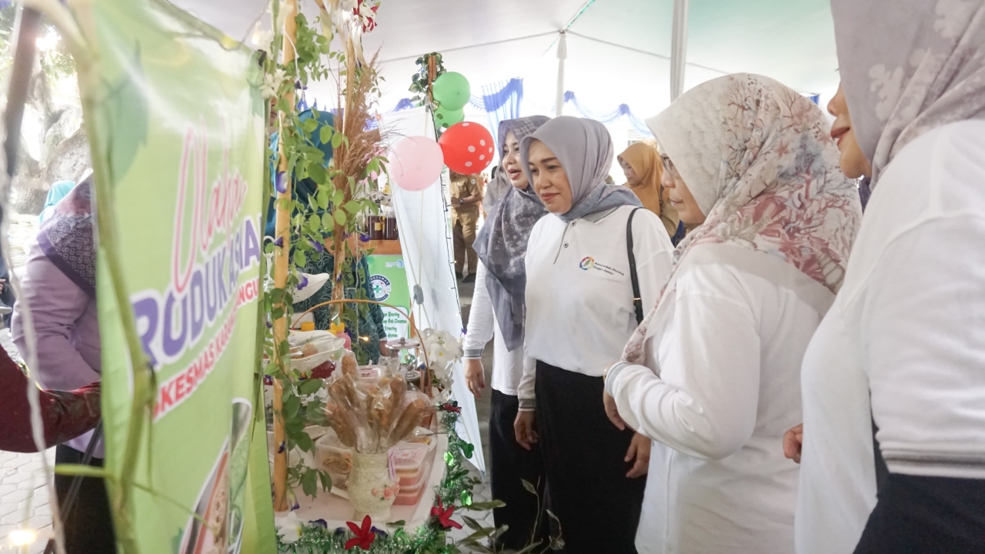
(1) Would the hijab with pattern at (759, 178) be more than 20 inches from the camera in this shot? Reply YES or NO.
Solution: YES
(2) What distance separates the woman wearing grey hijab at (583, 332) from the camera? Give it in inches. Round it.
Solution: 60 inches
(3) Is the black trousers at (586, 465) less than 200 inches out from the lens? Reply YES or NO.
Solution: YES
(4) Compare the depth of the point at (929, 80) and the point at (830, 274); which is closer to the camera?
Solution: the point at (929, 80)
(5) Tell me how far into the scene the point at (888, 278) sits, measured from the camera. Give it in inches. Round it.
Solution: 27 inches
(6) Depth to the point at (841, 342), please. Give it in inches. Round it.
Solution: 29 inches
